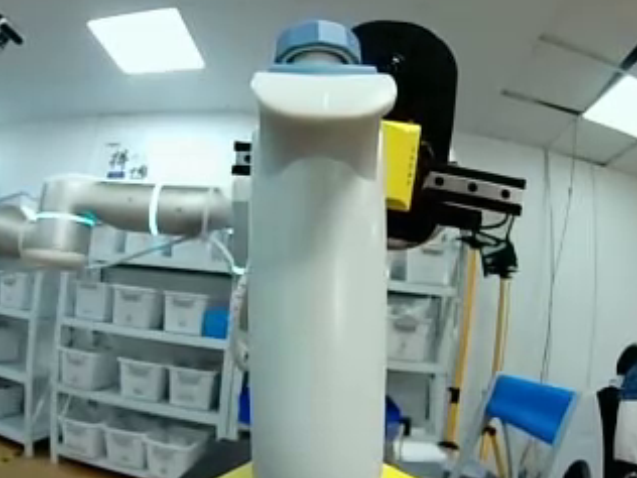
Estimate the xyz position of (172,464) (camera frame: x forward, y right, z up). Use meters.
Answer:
(2.008, -0.821, -1.216)

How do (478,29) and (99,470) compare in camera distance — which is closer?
(478,29)

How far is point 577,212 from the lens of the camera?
9.316 feet

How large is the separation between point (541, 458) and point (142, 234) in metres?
3.03

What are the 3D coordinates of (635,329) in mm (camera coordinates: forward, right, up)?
(2607, 2496, -592)

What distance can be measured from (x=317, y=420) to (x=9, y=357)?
136.70 inches

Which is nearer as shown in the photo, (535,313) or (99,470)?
(99,470)

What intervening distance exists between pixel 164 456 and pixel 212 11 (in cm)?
246.1

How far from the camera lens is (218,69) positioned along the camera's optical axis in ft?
8.59

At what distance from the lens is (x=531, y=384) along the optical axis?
1.688ft

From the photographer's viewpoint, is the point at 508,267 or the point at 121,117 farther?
the point at 121,117

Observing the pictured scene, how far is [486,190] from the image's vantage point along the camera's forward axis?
170mm

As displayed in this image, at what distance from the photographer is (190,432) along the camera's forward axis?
229.7cm

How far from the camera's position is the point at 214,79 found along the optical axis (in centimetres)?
274.0

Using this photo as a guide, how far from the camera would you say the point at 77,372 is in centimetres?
217.7

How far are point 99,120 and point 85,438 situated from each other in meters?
2.51

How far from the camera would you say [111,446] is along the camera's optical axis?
205.9 cm

